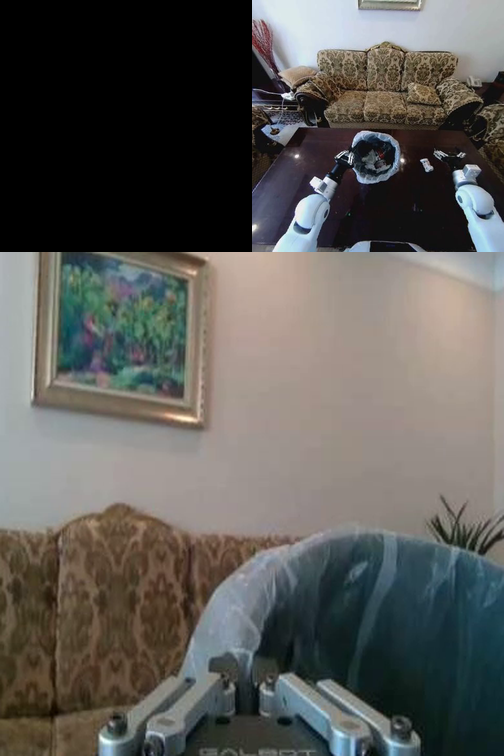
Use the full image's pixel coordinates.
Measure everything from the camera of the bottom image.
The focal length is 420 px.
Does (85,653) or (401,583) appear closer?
(401,583)

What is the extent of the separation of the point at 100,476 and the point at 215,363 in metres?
0.73

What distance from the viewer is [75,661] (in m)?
1.48

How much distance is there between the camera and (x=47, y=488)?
178.5cm

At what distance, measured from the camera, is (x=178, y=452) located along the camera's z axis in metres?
2.07

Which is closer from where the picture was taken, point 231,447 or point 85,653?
point 85,653

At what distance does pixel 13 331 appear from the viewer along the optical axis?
5.772ft

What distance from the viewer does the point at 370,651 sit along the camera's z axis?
27.7 cm

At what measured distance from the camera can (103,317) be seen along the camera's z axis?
1917 mm

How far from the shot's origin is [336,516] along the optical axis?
231.4cm

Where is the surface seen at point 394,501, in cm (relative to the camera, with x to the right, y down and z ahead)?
(87.0, -0.9, 266.2)

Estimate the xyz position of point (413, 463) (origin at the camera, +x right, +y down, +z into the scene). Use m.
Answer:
(1.019, -0.194, 2.754)

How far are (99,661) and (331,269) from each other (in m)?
2.06

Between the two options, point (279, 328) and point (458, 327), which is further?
point (458, 327)

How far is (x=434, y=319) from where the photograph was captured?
9.484 ft

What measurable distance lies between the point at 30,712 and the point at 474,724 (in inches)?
58.84

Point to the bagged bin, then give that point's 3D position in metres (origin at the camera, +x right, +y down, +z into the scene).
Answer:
(425,655), at (0.113, 0.074, 0.280)

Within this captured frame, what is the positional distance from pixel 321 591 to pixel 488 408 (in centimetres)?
332.9
